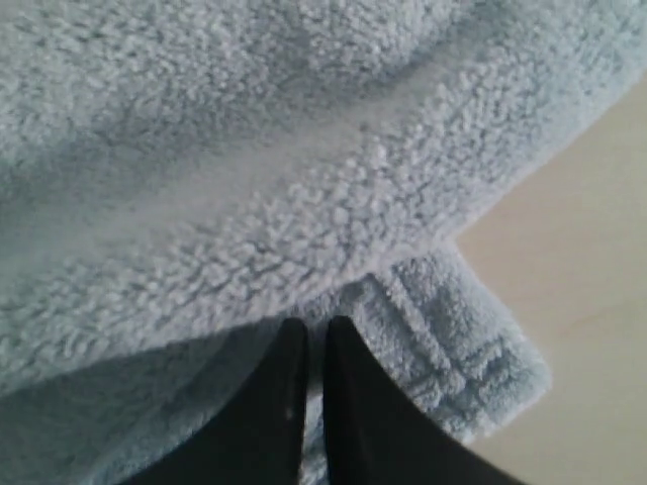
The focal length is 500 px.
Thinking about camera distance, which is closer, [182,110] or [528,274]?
[182,110]

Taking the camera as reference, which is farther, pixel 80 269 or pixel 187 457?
pixel 80 269

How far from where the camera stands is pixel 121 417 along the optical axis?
11.0 cm

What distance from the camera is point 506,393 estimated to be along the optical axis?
0.399 feet

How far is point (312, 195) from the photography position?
105 millimetres

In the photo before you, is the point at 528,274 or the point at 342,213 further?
the point at 528,274

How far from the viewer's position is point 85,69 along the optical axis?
10.5cm

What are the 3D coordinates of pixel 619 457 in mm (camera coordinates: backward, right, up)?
(-138, 82, -65)

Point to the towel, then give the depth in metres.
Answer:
(254, 152), 0.109 metres

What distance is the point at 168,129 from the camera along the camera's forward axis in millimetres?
108

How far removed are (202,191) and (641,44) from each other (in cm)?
10.5

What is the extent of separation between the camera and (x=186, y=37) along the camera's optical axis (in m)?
0.108

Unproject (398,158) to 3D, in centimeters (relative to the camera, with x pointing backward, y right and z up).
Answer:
(-10.7, 1.7, 1.4)

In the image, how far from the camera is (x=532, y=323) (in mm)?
134

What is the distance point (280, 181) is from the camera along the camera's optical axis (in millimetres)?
105

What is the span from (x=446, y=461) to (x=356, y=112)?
0.236ft

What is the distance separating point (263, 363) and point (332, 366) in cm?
1.6

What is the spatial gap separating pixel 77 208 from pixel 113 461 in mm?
56
